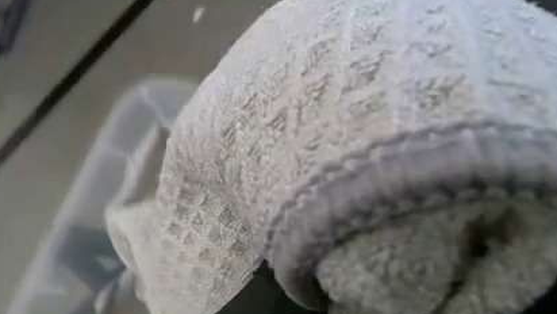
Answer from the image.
How far away does pixel column 98, row 12 sit from the point where this was shot? Around 1.728 metres.
Check whether the distance from the camera to the white towel seen at column 394, row 287 exceeds 0.1 metres. (yes/no) No.
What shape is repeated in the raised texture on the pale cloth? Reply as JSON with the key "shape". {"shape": "diamond"}
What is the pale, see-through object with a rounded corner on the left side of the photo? It is a translucent plastic bin.
What's the distance between pixel column 45, row 183 and the white towel seen at column 394, row 287? Around 1.714 metres.
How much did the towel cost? The photo can't show what the towel cost, so I can't tell.
